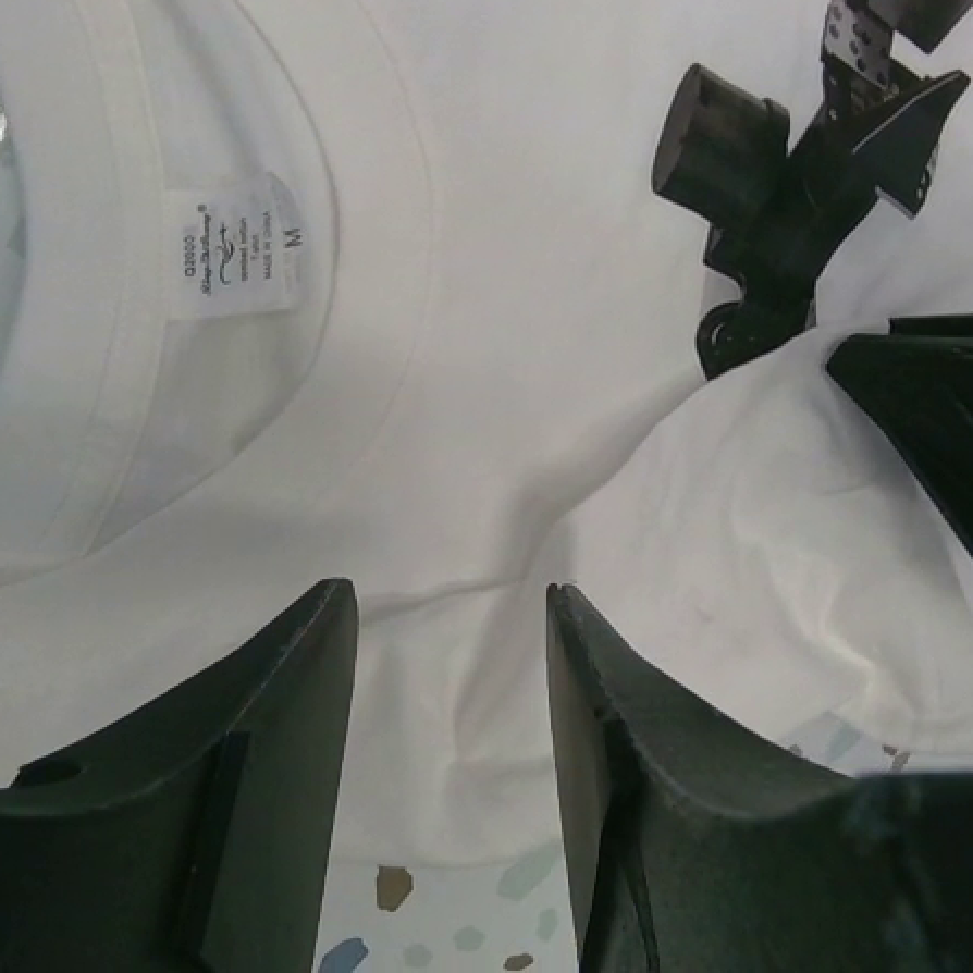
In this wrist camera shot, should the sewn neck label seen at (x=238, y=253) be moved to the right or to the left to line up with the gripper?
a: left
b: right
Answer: b
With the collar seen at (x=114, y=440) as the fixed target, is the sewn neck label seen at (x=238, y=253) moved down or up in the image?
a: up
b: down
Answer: b
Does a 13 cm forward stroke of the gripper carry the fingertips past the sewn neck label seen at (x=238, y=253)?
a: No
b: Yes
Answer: b
